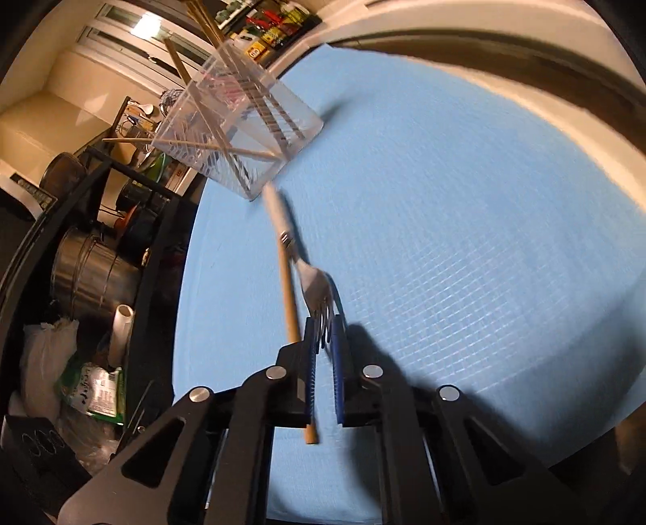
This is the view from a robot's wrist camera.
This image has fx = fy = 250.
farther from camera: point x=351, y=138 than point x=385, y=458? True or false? True
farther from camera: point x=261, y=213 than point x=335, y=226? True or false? True
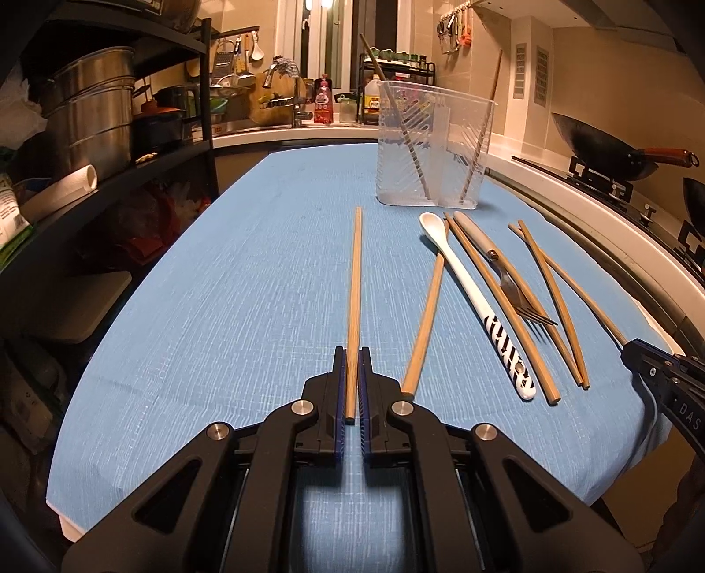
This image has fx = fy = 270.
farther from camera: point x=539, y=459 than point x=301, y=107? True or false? False
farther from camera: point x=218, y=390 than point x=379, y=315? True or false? False
